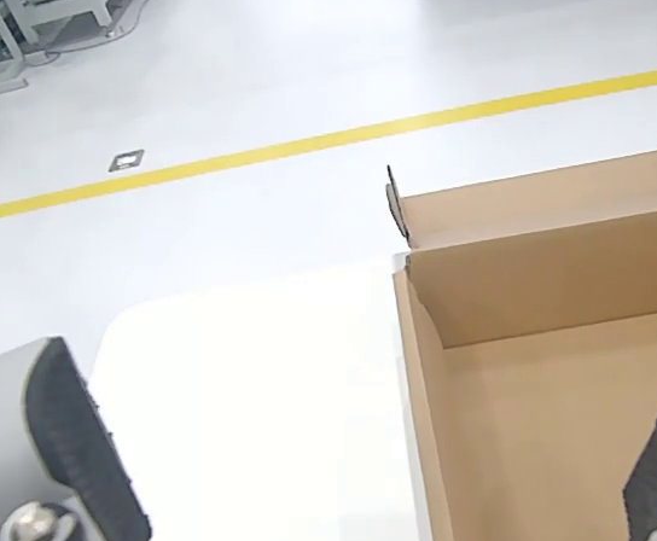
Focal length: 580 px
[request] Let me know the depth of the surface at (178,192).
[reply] 2.11 m.
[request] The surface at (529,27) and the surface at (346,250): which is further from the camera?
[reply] The surface at (529,27).
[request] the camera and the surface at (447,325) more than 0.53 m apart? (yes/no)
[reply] No.
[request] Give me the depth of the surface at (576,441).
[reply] 0.29 m.
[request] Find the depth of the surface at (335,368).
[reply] 0.38 m.
